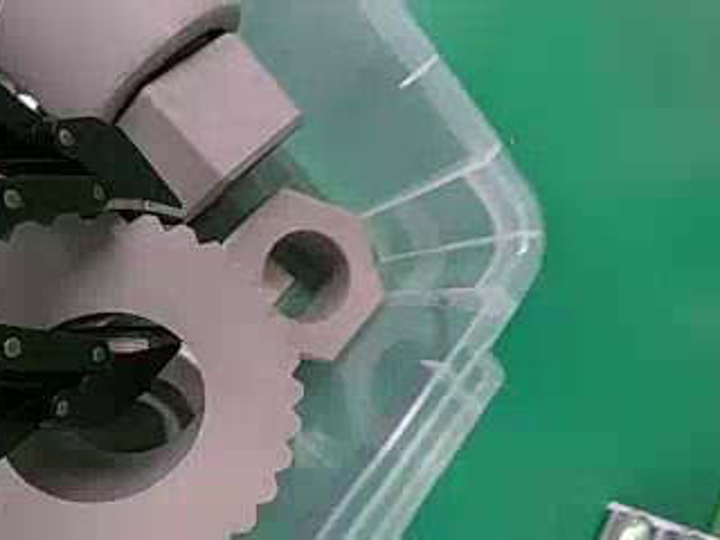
Tell me the distance from the viewpoint to the surface at (613,370). around 0.453 meters
Checking: how far is the surface at (568,77) from the surface at (383,208)? around 0.304 meters
What depth does the camera see the surface at (383,208) at? around 0.296 meters
Tell me the distance between the surface at (599,428) and the surface at (349,100). around 0.376 meters
closer to camera: the surface at (599,428) or the surface at (496,185)? the surface at (496,185)
Distance of the surface at (349,100) from the lens? around 0.247 meters
Order the surface at (311,266) and the surface at (568,77) by distance to the camera: which is closest? the surface at (311,266)
How far off is the surface at (311,266) from the surface at (613,370)? around 0.322 meters
